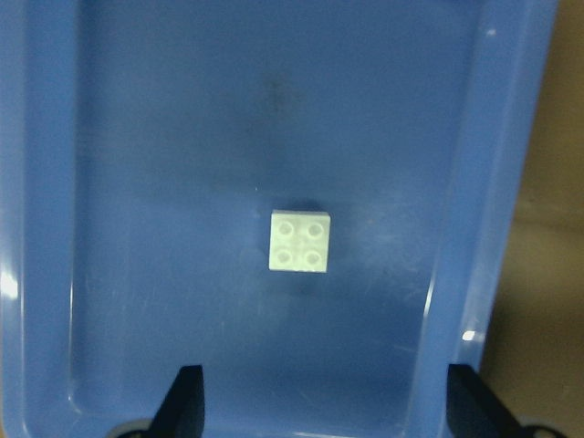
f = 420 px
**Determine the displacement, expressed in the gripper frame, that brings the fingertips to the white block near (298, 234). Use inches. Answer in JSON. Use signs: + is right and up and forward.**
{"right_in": -0.4, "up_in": 1.5, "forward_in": 3.6}

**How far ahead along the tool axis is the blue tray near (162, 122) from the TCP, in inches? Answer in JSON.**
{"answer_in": 3.8}

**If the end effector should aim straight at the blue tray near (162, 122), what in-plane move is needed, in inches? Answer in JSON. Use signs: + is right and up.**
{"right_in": -3.5, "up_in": 4.1}

